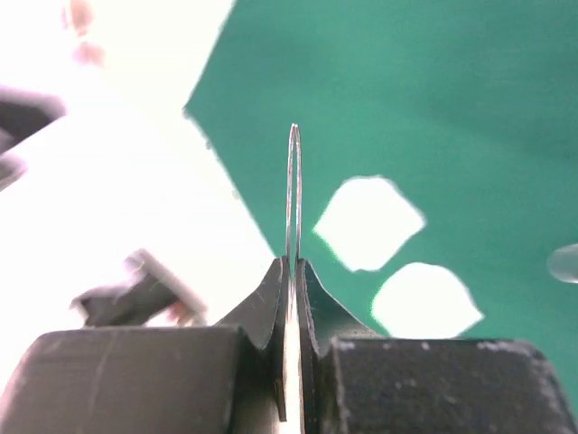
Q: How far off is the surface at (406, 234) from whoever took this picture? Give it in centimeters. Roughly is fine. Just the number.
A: 25
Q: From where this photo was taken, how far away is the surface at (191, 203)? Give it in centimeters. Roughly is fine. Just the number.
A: 44
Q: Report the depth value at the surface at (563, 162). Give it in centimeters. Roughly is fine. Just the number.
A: 18
